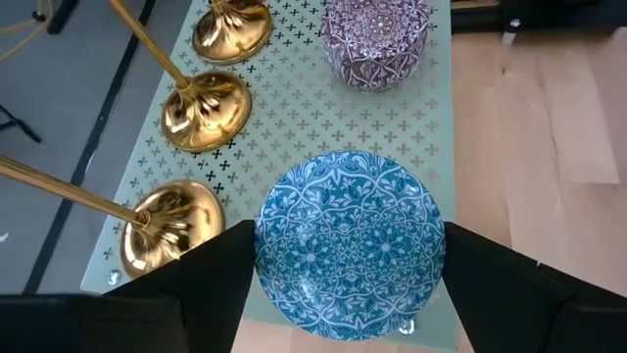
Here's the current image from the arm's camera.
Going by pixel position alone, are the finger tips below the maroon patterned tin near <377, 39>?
yes
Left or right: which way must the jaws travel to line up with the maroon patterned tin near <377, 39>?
right
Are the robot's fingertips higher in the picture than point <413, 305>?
yes
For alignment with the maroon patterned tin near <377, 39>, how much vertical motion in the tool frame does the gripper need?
6.8 cm up
